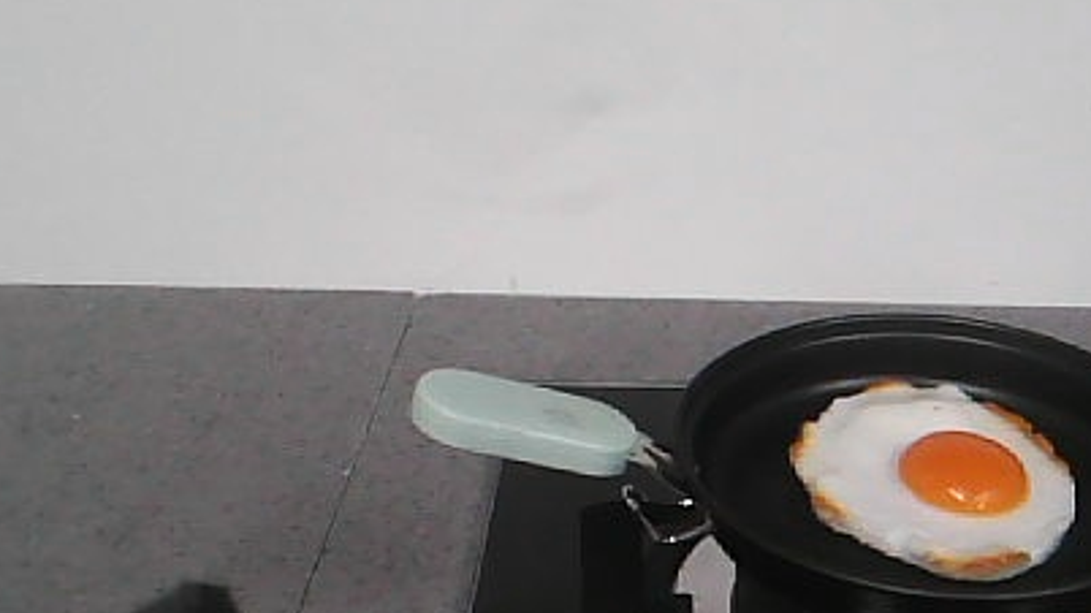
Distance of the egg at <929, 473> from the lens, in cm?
42.1 centimetres.
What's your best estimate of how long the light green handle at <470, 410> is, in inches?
2.5 inches.
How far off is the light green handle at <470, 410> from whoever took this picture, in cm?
37.1 centimetres.
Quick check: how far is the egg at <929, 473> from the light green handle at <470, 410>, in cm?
14.5 centimetres.
